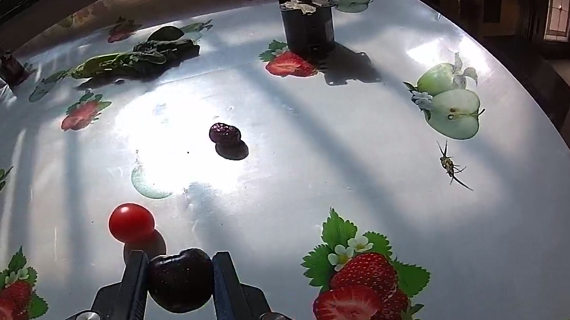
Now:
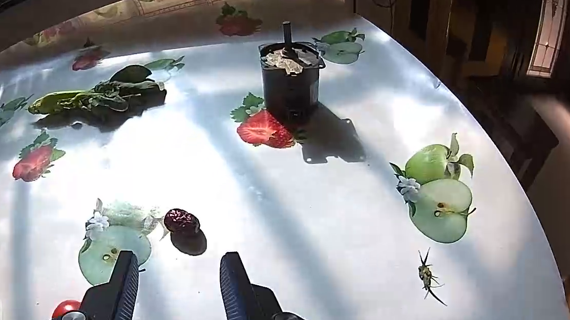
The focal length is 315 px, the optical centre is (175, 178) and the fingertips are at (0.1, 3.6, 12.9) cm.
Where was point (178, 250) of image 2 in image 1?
[223, 157]
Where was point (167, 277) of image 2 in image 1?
[214, 180]
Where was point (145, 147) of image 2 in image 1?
[185, 88]
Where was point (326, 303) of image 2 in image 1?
[360, 187]
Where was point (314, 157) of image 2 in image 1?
[336, 80]
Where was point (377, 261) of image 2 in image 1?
[402, 155]
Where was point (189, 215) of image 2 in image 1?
[231, 127]
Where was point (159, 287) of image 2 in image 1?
[207, 189]
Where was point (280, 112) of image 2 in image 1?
[302, 50]
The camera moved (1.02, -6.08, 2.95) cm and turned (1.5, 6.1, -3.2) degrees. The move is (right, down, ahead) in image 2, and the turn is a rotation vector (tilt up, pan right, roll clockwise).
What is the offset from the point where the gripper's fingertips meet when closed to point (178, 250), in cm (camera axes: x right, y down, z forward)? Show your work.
Same point in image 1: (223, 157)
Lens distortion: small
With the camera's turn undone = (223, 157) rotated by (-1.5, -6.1, 3.2) degrees = (190, 167)
Parallax in y = 167 - 250 = -83 px
Pixels from centre = 167 - 178 = -11 px
Depth = (focal length * move down - pixels from centre * move ahead) / parallax = (315 * (-6.08) - (-11) * 2.95) / (-83) = (-1915.2 - (-32.45)) / (-83) = -1882.75 / (-83) = 22.7 cm
Right of the camera = (x - centre x) * depth / focal length = (178 - 175) * 22.7 / 315 = 0.2 cm
Down from the camera = (y - centre y) * depth / focal length = (250 - 178) * 22.7 / 315 = 5.2 cm
From the fingertips = (right, down, depth) - fingertips = (0.2, 5.2, 22.7) - (0.1, 3.6, 12.9) = (0.1, 1.6, 9.8) cm
Between the fingers? no
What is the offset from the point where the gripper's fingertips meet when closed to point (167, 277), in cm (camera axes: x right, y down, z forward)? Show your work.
Same point in image 1: (214, 180)
Lens distortion: small
With the camera's turn undone = (214, 180) rotated by (-1.5, -6.1, 3.2) degrees = (180, 189)
Parallax in y = 189 - 277 = -88 px
Pixels from centre = 189 - 178 = 11 px
Depth = (focal length * move down - pixels from centre * move ahead) / parallax = (315 * (-6.08) - 11 * 2.95) / (-88) = (-1915.2 - 32.45) / (-88) = -1947.65 / (-88) = 22.1 cm
Right of the camera: about -0.6 cm
Down from the camera: about 7.2 cm
From the fingertips = (right, down, depth) - fingertips = (-0.6, 7.2, 22.1) - (0.1, 3.6, 12.9) = (-0.7, 3.6, 9.2) cm
Between the fingers? no
